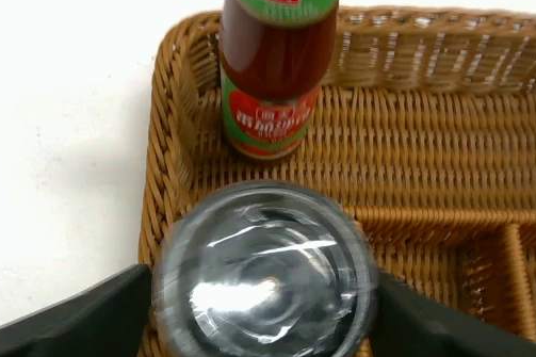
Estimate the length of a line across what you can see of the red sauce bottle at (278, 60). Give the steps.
Physical span ≈ 4.7 cm
Opposite edges: (221, 55), (327, 66)
Apparent span = √((327 − 221)² + (66 − 55)²) = 107 px
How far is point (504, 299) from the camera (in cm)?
21.9
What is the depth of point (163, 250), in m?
0.124
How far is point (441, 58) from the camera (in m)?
0.265
